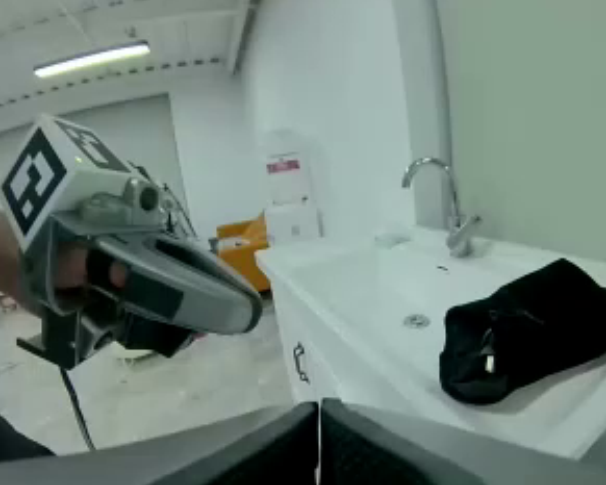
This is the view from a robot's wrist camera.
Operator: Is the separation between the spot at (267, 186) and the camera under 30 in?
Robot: No.
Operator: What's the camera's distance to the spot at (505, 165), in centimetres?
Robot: 75.0
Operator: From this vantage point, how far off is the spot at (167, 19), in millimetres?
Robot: 2332
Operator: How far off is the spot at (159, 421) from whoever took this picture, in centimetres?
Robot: 129.2
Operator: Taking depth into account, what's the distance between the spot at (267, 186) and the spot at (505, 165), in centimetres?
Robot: 131.5
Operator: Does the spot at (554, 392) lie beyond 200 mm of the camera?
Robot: Yes.
